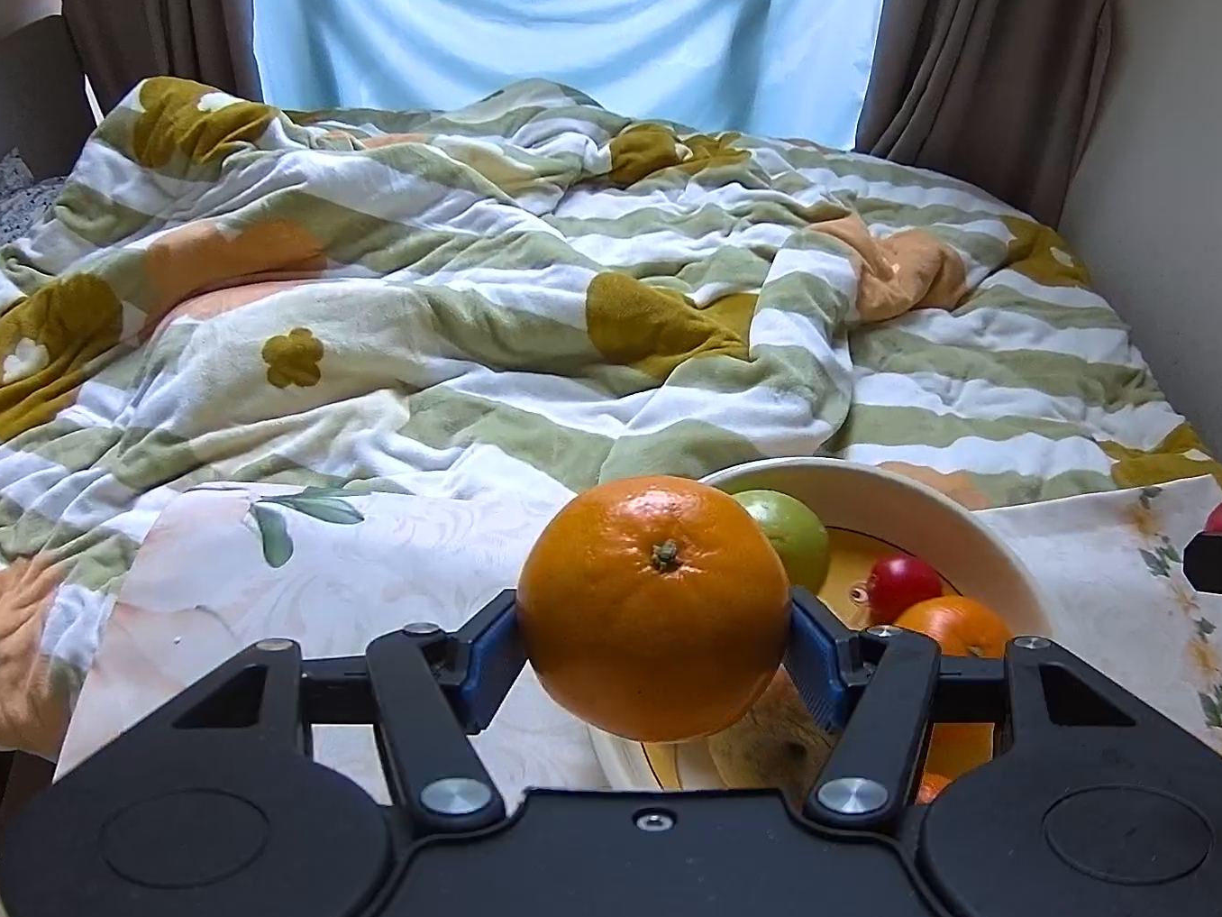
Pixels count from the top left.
<question>Width of the orange at 652,607 please. Measure in centimetres.</question>
<answer>5.1 cm</answer>
<question>Quick one: the small red fruit at 902,578 or the orange at 652,607, which is farther out from the camera?</question>
<answer>the small red fruit</answer>
<question>Depth reading at the green apple at 797,534 (centimetres)?</question>
<answer>24.3 cm</answer>
